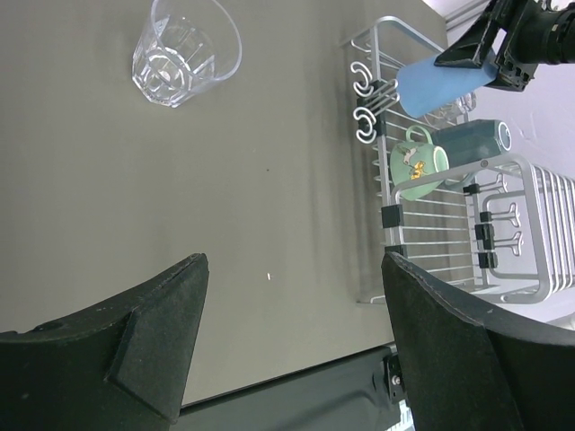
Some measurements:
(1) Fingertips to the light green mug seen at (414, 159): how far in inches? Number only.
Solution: 16.7
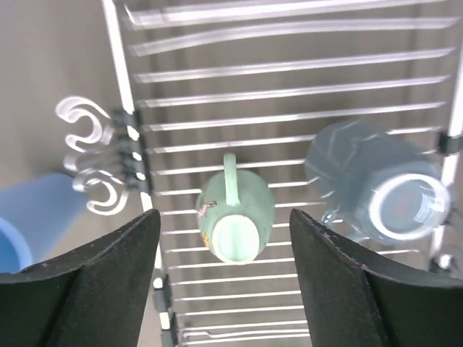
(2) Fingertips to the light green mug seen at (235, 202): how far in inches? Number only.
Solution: 4.2
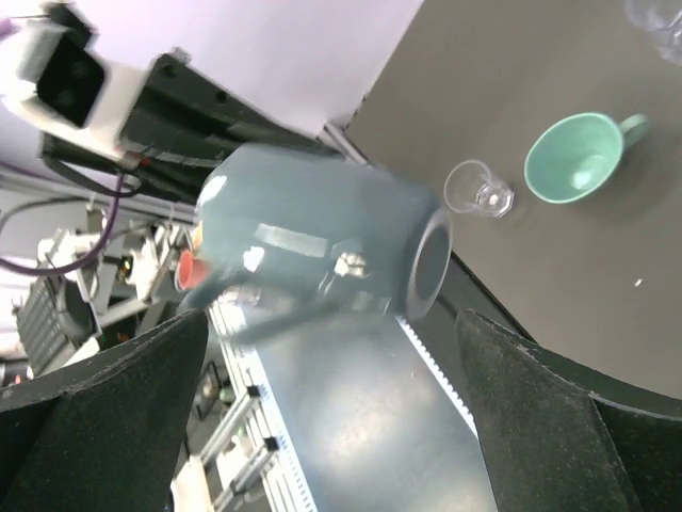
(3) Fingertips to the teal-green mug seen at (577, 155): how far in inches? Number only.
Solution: 17.0
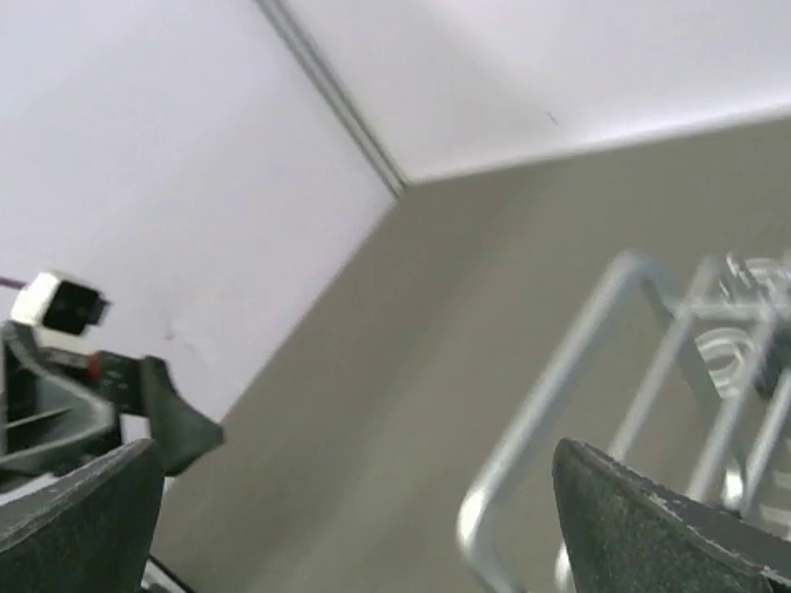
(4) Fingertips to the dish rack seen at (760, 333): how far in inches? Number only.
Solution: 13.8
